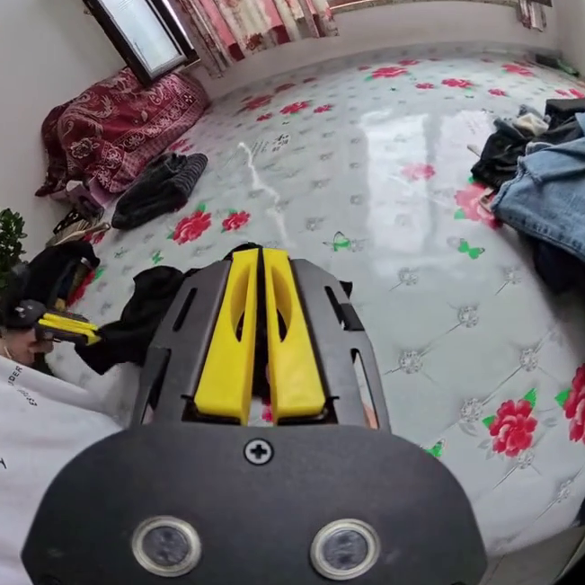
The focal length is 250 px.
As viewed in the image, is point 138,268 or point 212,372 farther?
point 138,268

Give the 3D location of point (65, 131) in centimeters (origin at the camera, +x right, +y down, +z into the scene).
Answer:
(-129.0, -90.3, 87.5)

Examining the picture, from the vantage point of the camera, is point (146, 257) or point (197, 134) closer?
point (146, 257)

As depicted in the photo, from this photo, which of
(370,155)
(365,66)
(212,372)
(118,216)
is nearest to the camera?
(212,372)

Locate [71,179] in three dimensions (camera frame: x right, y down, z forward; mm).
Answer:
(-1338, -664, 1060)

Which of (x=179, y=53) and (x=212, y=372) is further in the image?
(x=179, y=53)

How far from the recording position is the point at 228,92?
60.73 inches

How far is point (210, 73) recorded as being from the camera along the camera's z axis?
1336mm

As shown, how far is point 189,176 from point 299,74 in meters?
1.238

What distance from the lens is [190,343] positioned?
7.4cm

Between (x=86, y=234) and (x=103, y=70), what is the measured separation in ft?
5.114

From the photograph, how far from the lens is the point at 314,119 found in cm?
88.4

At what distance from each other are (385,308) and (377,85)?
3.670 ft

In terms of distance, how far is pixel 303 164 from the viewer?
72.7 centimetres

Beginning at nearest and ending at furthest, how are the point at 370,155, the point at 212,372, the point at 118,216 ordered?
the point at 212,372 < the point at 370,155 < the point at 118,216

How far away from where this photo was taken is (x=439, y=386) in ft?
1.074

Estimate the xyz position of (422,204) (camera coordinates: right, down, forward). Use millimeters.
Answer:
(292, -181, 505)

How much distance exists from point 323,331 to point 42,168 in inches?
79.52

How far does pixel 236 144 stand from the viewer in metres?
0.981

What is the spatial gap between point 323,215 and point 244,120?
0.960 meters

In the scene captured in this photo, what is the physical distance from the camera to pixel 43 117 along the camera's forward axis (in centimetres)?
87.7

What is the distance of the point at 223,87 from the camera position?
4.956 ft

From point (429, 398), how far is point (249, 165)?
0.856 meters
